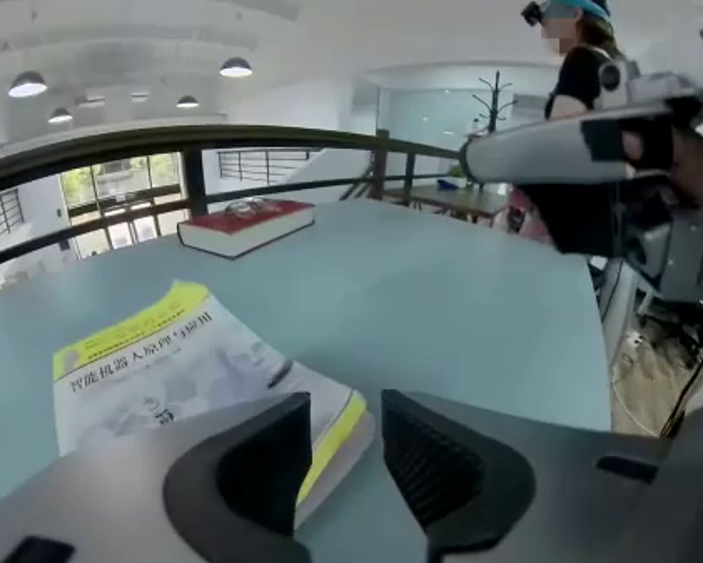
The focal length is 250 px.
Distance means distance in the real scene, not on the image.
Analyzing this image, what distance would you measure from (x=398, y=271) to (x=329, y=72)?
5024 millimetres

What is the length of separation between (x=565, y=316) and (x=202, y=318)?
46.9cm

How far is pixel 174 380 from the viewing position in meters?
0.177

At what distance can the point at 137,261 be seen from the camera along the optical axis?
15.31 inches

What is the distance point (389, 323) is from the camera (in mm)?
283

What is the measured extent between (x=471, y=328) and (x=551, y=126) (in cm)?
24.0

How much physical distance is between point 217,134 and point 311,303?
27.10 inches

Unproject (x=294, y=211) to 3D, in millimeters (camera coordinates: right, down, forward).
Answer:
(-129, -159, 550)

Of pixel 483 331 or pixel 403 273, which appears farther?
pixel 403 273

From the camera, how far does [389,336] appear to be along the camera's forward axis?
0.262m

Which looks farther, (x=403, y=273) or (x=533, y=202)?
(x=403, y=273)

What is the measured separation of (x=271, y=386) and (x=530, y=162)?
215mm

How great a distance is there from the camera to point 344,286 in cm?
35.3

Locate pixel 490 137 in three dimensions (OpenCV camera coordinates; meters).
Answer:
(0.066, -0.068, 0.100)

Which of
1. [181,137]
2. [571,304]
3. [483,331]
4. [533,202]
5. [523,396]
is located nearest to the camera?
[533,202]

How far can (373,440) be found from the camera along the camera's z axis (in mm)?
159

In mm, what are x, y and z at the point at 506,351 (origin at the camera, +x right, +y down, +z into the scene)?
(167, 76, 240)

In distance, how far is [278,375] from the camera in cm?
19.1

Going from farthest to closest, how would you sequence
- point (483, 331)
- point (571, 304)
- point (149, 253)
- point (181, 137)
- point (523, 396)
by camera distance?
point (181, 137) > point (149, 253) > point (571, 304) > point (483, 331) > point (523, 396)

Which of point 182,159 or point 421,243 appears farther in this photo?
point 182,159

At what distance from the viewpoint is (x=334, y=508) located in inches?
4.59

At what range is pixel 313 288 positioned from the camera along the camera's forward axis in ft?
1.134

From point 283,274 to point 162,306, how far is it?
0.566ft
